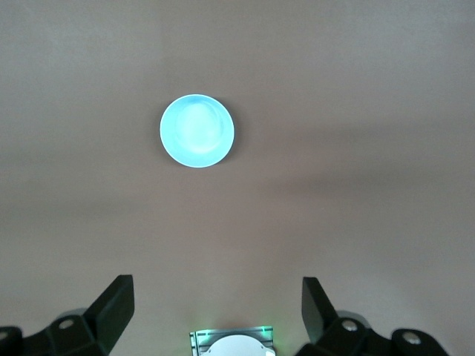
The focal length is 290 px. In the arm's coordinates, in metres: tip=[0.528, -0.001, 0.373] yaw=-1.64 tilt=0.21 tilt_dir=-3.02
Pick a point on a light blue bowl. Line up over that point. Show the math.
Light blue bowl: at (197, 127)
Going straight down, the gripper lands at: (222, 150)
Error right in the image ≈ -0.045 m
Error up in the image ≈ 0.035 m
Image right, in the arm's axes = (cos(yaw), sin(yaw)) = (cos(-1.64), sin(-1.64)) = (-0.069, -0.998)
Image up, in the arm's axes = (-sin(yaw), cos(yaw)) = (0.998, -0.069)
Move = error right × image right + error up × image up = -0.045 × (-0.069, -0.998) + 0.035 × (0.998, -0.069) = (0.038, 0.042) m
New position = tip + move = (0.528, -0.001) + (0.038, 0.042) = (0.566, 0.041) m
Length of the move = √(0.038² + 0.042²) = 0.057 m
Lined up before moving (within 0.02 m)? 0.057 ≥ 0.02, so no
